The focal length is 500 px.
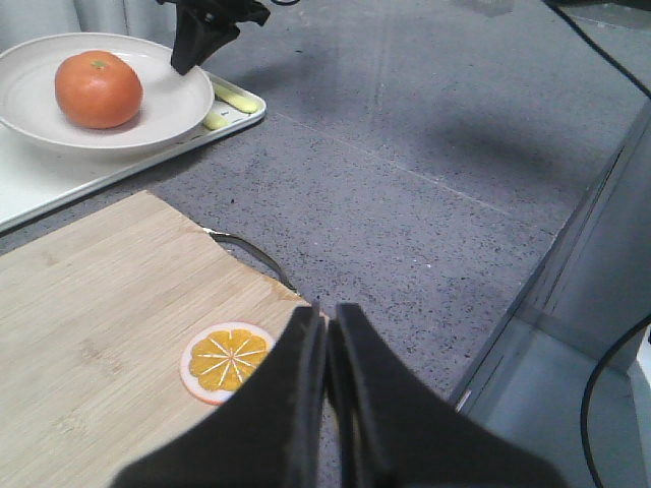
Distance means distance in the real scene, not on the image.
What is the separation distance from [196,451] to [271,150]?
1.556 ft

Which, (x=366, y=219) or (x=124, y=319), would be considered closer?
(x=124, y=319)

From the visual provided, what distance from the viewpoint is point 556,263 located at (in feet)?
4.061

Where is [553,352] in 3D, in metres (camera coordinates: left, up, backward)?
(-0.623, -0.358, -1.377)

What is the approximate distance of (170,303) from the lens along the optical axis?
33.7cm

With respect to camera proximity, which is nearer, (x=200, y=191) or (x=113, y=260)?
(x=113, y=260)

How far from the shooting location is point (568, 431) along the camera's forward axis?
1196 millimetres

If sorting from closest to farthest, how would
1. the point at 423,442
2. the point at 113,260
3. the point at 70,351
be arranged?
1. the point at 423,442
2. the point at 70,351
3. the point at 113,260

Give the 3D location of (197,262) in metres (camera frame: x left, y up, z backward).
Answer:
(0.095, -0.030, -0.368)

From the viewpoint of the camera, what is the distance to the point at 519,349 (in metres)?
1.379

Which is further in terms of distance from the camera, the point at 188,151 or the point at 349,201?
the point at 188,151

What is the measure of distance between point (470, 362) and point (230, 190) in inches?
10.18

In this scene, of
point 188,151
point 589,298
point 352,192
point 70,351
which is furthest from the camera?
point 589,298

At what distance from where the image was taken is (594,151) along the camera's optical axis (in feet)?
1.825

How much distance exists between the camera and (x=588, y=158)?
1.790 ft

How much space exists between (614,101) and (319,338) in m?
0.700

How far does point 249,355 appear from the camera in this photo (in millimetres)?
304

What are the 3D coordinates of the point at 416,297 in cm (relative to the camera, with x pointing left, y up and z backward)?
(-6.7, -5.7, -37.3)

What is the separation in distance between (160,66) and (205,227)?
0.798ft

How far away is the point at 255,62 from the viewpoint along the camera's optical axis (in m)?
0.705

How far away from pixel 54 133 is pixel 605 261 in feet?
3.761

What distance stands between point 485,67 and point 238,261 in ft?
1.754

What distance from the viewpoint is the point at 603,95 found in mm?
678
